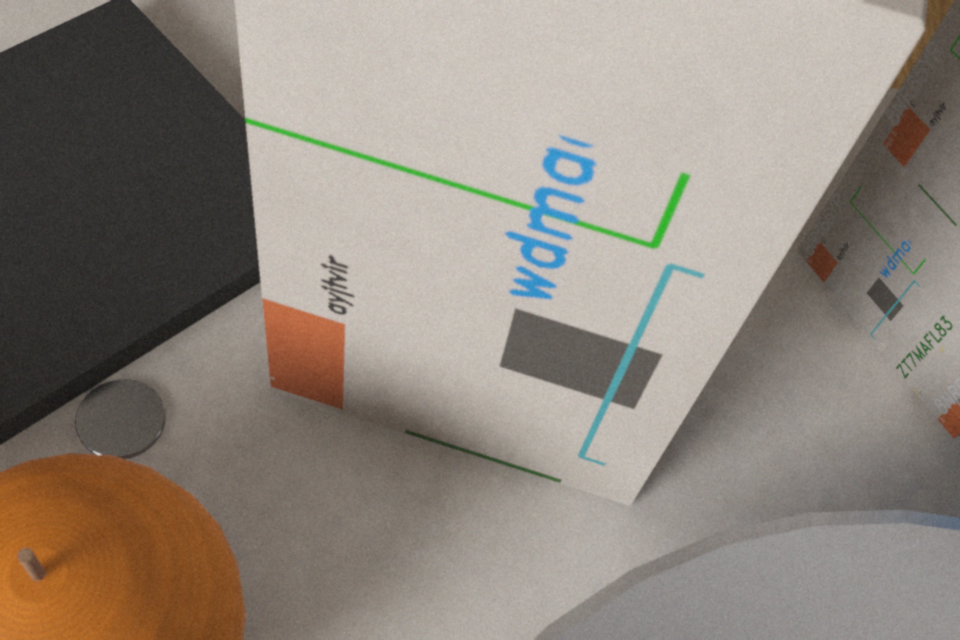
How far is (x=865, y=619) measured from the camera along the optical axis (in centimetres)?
25.3

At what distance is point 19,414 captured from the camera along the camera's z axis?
26.9 cm

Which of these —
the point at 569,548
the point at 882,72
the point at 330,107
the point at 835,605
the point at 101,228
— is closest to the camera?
the point at 882,72

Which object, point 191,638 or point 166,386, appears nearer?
point 191,638

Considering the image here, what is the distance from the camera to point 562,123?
0.177 metres

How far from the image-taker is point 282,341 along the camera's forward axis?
0.264m

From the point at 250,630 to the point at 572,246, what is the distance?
4.79 inches

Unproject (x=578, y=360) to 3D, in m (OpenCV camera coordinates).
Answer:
(0.020, 0.008, 0.233)

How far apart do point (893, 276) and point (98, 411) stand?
20.7 centimetres

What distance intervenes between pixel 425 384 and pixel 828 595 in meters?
0.101

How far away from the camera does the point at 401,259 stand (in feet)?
0.725

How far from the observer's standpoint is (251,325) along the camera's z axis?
11.72 inches

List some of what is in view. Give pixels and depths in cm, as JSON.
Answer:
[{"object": "coin", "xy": [120, 419], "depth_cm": 27.8}]

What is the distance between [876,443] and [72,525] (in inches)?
8.01

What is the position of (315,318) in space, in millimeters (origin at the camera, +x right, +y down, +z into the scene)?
(-36, 0, 250)

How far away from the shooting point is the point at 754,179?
0.175 metres

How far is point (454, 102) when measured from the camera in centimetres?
18.0

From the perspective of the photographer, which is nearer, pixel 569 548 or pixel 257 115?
pixel 257 115
